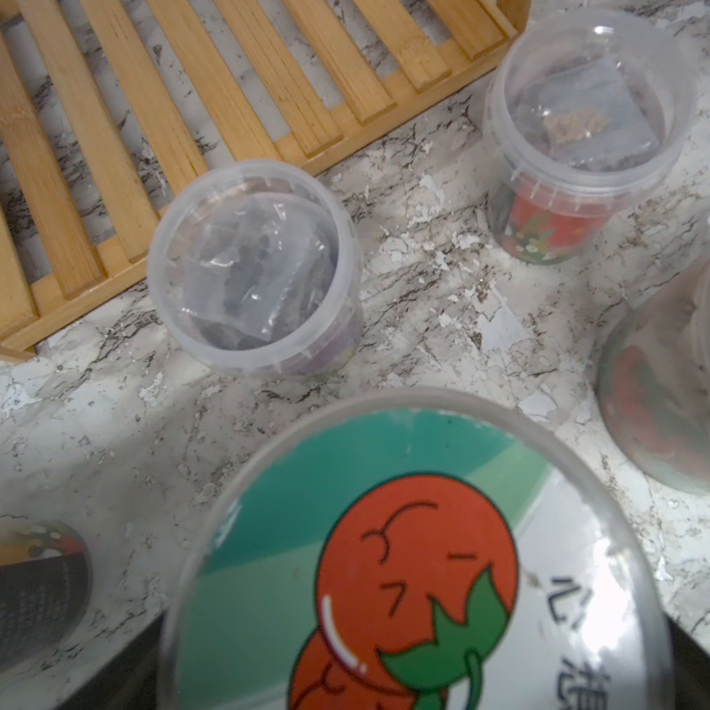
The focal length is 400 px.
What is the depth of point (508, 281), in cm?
19.3
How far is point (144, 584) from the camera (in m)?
0.171
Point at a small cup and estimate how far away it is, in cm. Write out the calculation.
Position in the image: (591, 94)
Edge pixels: (509, 52), (636, 201)
Apparent size = √((636 − 509)² + (201 − 52)²) = 196 px
Actual size ≈ 6.6 cm
Depth = focal length × actual size / apparent size = 400 × 6.6 / 196 = 13.5 cm
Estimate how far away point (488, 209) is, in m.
0.195
